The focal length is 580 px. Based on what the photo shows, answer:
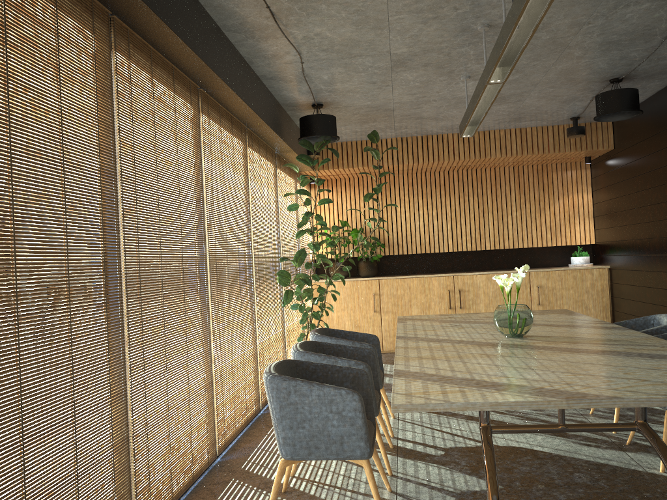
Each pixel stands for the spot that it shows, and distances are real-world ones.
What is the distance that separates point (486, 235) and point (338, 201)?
2.68 meters

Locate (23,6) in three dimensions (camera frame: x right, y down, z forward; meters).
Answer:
(-1.36, -1.07, 2.53)

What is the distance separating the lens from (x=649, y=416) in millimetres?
5287

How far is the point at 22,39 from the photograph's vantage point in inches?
99.1

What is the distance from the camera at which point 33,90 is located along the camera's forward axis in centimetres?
256

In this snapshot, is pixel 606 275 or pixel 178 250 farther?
pixel 606 275

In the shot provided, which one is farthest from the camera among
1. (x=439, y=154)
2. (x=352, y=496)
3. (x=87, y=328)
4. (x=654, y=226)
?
(x=439, y=154)

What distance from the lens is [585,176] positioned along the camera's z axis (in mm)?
9931

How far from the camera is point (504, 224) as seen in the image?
10081 millimetres

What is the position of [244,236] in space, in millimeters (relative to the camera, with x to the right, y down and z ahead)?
(-908, -136, 5898)

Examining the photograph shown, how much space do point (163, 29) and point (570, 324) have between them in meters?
3.92

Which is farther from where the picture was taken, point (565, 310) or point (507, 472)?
point (565, 310)

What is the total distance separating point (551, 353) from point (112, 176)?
2827mm

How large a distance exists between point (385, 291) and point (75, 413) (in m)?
7.26

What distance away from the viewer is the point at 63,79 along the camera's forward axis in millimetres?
2819

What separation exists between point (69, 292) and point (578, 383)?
8.12 ft

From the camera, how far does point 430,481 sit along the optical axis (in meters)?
4.05

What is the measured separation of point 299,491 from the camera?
157 inches

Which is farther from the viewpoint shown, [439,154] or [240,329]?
[439,154]

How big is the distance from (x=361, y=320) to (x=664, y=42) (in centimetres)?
594

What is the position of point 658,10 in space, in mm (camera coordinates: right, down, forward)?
(2678, -1970, 4754)

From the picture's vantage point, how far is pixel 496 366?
3284mm

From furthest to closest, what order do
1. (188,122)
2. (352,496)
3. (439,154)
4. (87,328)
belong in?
(439,154) → (188,122) → (352,496) → (87,328)
